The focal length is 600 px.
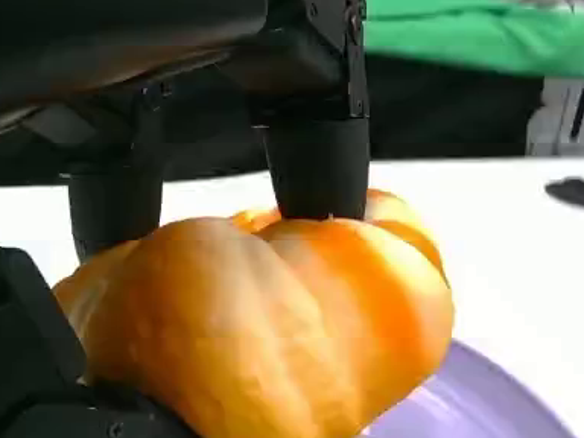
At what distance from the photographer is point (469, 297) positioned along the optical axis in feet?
1.131

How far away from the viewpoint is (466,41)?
0.670 meters

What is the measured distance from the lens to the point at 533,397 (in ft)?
0.767

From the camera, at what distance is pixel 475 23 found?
0.682m

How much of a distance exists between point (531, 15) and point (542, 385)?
1.807ft

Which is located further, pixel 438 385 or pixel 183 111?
pixel 183 111

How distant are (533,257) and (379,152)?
1.065 feet

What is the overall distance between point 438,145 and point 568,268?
349 millimetres

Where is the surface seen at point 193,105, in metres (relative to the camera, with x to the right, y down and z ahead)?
(-0.101, -0.117, 0.612)

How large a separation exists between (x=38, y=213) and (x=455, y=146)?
19.11 inches

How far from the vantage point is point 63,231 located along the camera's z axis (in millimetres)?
389

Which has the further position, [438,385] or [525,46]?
[525,46]

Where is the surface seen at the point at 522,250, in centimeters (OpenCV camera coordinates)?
(15.2, 2.0, 40.0)

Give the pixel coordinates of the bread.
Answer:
(269, 336)

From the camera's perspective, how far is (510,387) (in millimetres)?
242

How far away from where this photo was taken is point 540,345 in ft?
1.012

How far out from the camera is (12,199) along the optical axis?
1.401 ft

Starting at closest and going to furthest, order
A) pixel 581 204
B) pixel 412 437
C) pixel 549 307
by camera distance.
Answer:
pixel 412 437 → pixel 549 307 → pixel 581 204
